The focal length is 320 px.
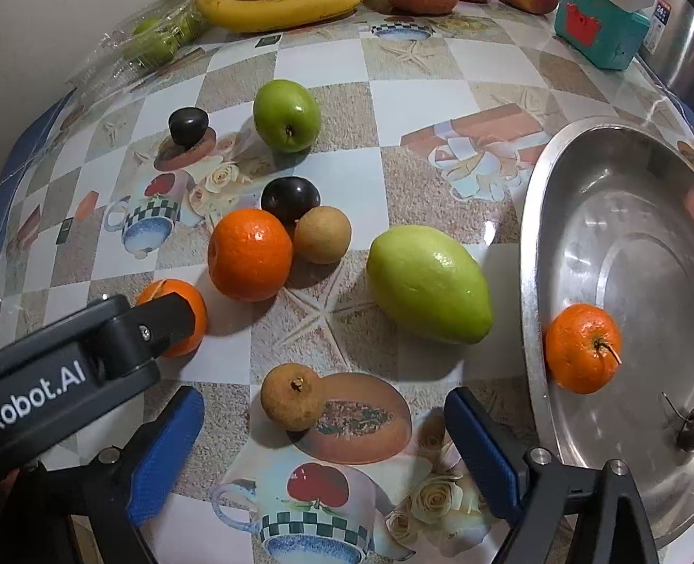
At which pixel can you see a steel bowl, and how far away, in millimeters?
(539, 257), 106 millimeters

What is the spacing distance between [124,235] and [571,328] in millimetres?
253

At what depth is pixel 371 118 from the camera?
17.1 cm

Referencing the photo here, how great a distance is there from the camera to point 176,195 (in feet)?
0.573

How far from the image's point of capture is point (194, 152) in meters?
0.185

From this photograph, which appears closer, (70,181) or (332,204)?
(332,204)

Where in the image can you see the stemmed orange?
(197, 319)

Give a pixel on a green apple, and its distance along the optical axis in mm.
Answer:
(286, 116), 142 mm

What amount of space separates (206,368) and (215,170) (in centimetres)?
11.9

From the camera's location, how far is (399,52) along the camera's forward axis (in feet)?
0.619

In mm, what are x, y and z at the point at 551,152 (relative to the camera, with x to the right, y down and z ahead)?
(95, -60, 115)

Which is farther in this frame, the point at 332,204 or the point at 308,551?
the point at 332,204

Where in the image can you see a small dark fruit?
[692, 428]

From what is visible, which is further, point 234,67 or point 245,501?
point 234,67

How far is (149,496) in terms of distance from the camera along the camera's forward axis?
5.3 centimetres

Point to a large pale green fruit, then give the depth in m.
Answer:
(426,284), 0.104 m

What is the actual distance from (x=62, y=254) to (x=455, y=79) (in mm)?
327

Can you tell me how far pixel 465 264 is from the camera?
0.106 m

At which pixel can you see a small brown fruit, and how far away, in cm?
(292, 397), 10.9 cm

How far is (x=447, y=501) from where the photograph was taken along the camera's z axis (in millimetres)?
107

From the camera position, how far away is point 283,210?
13.5cm

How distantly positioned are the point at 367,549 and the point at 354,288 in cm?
12.1

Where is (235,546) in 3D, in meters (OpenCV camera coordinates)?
(-0.052, 0.128, 0.107)
